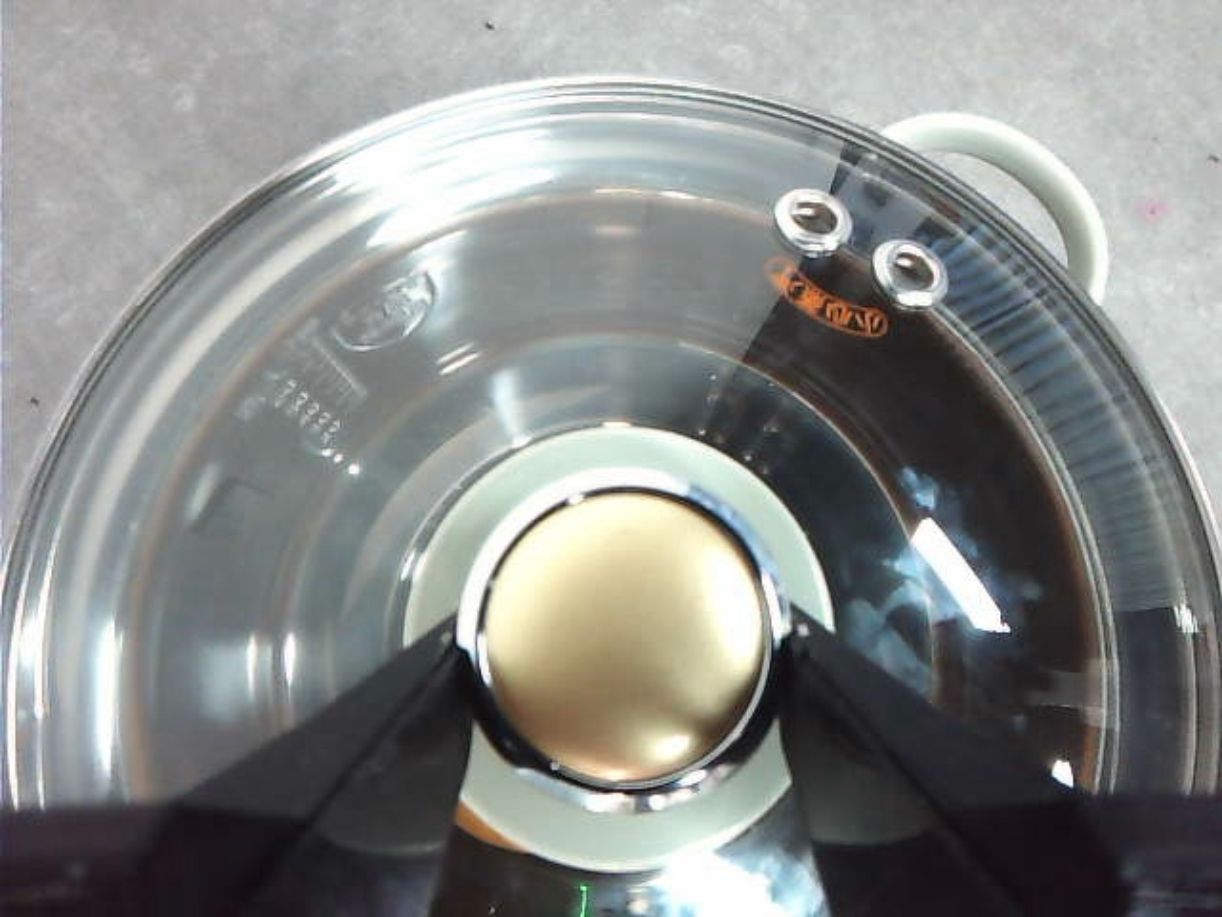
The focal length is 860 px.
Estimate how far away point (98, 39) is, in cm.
35.9
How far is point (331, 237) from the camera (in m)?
0.17
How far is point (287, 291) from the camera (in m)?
0.17
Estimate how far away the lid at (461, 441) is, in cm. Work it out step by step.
Real size ≈ 20.8 cm
Endpoints: (52, 447), (1169, 432)
Size in pixels = √((1169 - 52)² + (447 - 432)²) = 1117 px
Depth = focal length · real size / size in pixels = 860 · 20.8 / 1117 = 16.0 cm
